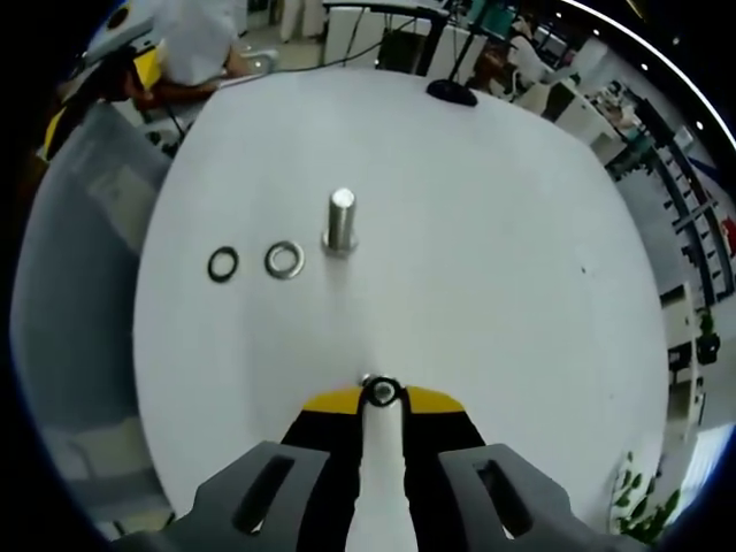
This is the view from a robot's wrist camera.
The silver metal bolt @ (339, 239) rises 6.6 cm from the work surface.
